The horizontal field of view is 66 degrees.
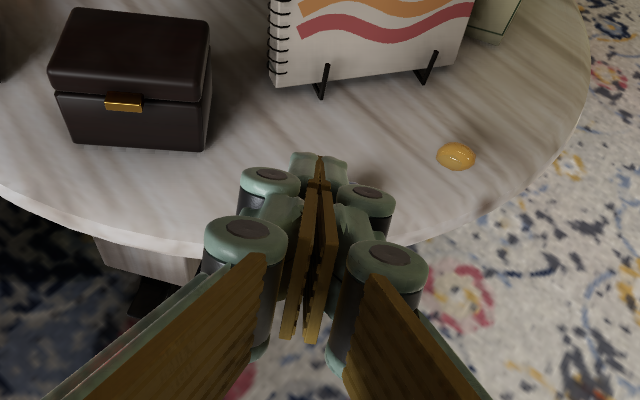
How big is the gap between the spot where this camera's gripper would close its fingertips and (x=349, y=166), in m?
0.110

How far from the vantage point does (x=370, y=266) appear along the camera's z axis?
4.63 inches

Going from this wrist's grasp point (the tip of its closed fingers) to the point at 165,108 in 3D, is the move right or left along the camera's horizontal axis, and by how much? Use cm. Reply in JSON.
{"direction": "left", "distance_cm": 7.9}

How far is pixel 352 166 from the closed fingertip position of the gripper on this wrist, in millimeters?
110

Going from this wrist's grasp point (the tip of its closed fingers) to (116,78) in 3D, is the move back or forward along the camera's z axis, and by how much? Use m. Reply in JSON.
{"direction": "forward", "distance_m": 0.046}

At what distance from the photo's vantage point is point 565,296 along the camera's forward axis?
47.8 centimetres

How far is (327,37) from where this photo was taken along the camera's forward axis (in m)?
0.311

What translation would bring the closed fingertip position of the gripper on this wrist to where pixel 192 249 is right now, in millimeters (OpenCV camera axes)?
(-66, 25, 67)

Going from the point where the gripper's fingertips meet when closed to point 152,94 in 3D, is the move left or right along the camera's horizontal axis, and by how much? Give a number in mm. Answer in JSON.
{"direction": "left", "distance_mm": 83}

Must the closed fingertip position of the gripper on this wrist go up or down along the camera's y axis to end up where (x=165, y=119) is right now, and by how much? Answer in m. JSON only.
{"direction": "up", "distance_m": 0.046}

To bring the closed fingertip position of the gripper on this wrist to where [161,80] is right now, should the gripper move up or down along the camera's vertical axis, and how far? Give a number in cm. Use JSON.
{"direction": "up", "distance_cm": 6.2}

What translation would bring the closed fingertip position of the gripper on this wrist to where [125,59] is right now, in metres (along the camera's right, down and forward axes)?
(-0.096, -0.074, 0.051)

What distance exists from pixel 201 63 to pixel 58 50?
0.231ft

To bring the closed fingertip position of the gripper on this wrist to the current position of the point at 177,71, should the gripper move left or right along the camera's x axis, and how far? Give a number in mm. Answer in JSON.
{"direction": "left", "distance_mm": 70}

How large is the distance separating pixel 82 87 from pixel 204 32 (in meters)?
0.071

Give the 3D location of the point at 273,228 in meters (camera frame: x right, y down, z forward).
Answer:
(-0.012, 0.007, 0.127)

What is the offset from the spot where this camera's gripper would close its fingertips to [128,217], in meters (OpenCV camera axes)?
(-0.099, 0.007, 0.064)

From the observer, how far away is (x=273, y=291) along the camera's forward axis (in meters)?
0.123

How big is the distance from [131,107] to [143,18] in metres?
0.058

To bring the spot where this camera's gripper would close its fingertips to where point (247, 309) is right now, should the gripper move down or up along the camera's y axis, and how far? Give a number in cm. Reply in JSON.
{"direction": "down", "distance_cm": 2.3}
